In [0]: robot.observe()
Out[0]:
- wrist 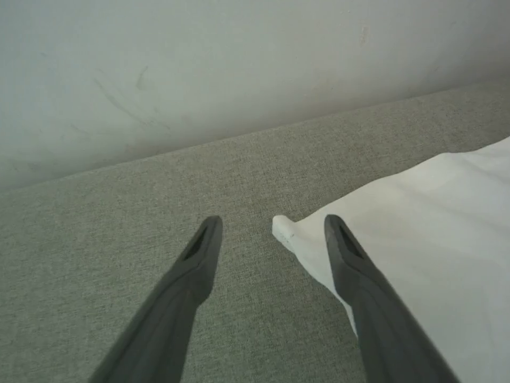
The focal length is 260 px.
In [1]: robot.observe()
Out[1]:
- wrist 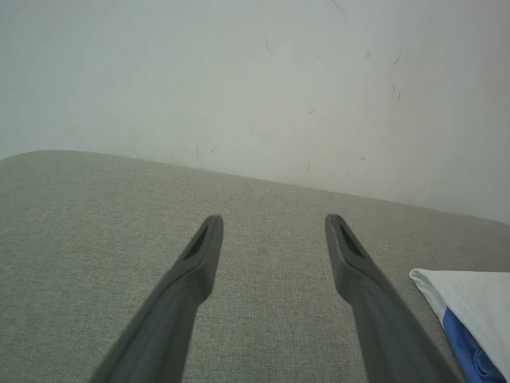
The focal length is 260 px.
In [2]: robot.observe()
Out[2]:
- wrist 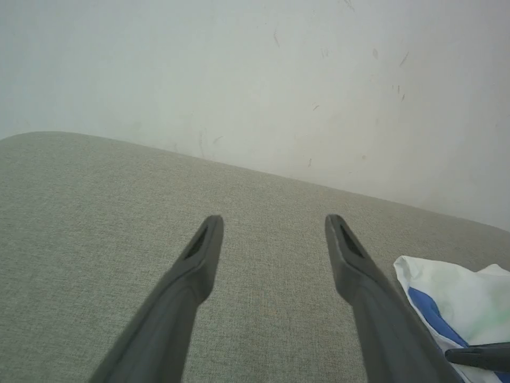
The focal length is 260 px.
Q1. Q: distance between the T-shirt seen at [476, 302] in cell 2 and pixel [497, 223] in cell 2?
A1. 63.9 centimetres

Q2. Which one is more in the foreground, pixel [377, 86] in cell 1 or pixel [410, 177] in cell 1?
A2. pixel [377, 86] in cell 1

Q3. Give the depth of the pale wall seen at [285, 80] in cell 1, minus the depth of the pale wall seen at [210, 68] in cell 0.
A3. 28.0 centimetres

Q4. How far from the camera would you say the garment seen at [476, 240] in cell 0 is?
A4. 15.3 centimetres

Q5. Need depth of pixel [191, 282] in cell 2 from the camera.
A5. 7.6 centimetres

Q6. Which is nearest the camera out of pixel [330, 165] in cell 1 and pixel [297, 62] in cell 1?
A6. pixel [297, 62] in cell 1

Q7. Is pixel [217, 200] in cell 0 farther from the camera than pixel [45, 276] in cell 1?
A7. no

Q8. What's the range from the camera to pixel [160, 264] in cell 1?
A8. 26.3 centimetres

